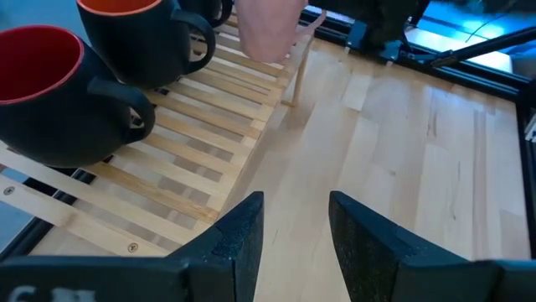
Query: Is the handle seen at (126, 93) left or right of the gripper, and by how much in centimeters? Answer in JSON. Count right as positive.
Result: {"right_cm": -12.9}
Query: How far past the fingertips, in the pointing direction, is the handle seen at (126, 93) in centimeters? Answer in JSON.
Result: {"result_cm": 12.7}
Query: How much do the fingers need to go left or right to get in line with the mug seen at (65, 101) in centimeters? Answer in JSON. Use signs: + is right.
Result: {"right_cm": -16.0}
